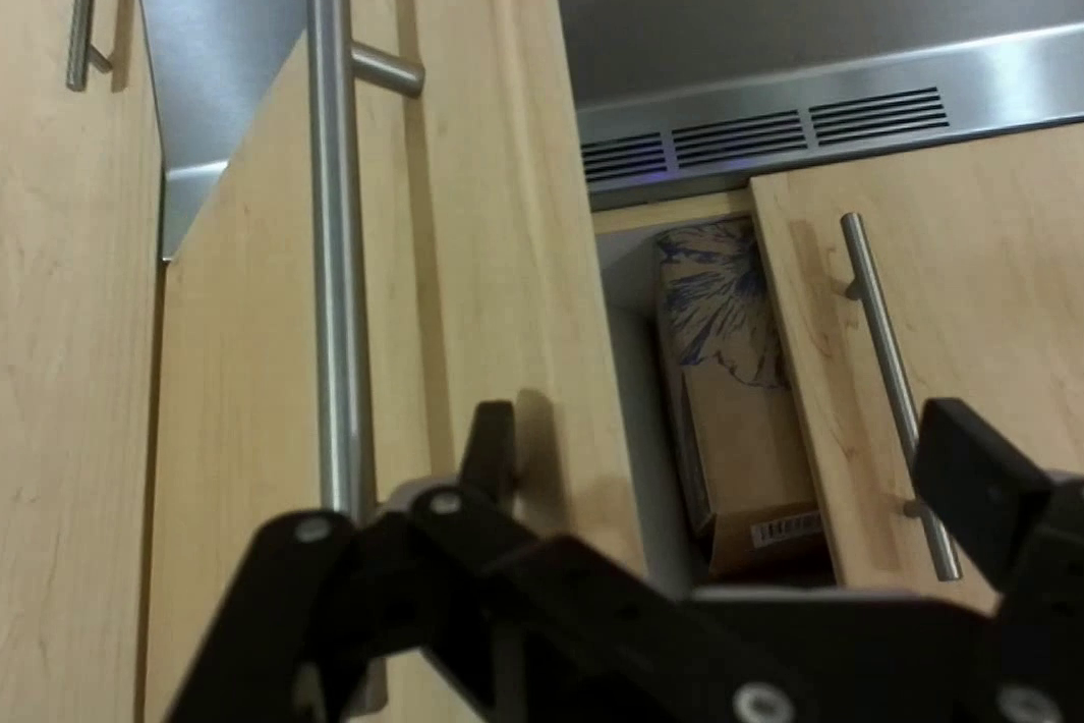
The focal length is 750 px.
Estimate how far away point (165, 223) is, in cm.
48.3
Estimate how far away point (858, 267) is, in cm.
42.7
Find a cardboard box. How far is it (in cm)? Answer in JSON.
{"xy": [747, 429], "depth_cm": 45.0}
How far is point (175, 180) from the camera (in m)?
0.49
